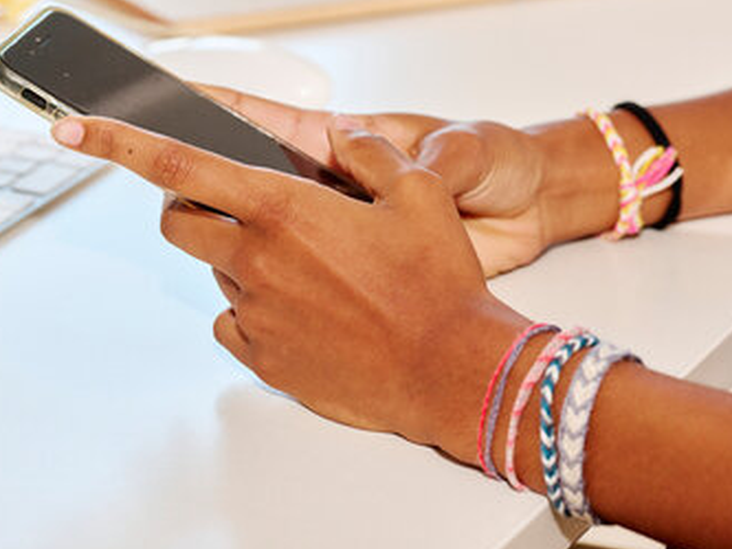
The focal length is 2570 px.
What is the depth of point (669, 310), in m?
0.887
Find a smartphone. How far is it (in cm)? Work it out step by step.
Location: (135, 95)
Edges: (3, 42), (368, 196)
Span in the image = √((368 - 3)² + (196 - 42)²) = 396 px
Physical span ≈ 13.3 cm
Depth = focal length · physical span / span in the image = 2570 · 13.3 / 396 = 86.3 cm
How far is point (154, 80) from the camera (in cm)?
87.1
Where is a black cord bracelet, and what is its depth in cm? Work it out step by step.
Location: (664, 143)
Edges: (634, 102), (678, 218)
Span in the image = √((678 - 634)² + (218 - 102)²) = 124 px
Physical span ≈ 4.8 cm
Depth = focal length · physical span / span in the image = 2570 · 4.8 / 124 = 99.5 cm
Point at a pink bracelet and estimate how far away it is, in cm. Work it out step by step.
Location: (528, 396)
Edges: (506, 477), (561, 332)
Span in the image = √((561 - 506)² + (477 - 332)²) = 155 px
Physical span ≈ 4.8 cm
Depth = focal length · physical span / span in the image = 2570 · 4.8 / 155 = 79.6 cm
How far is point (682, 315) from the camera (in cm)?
88.3
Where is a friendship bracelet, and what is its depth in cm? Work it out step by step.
Location: (581, 424)
Edges: (566, 514), (599, 345)
Span in the image = √((599 - 566)² + (514 - 345)²) = 172 px
Physical span ≈ 5.3 cm
Depth = focal length · physical span / span in the image = 2570 · 5.3 / 172 = 79.2 cm
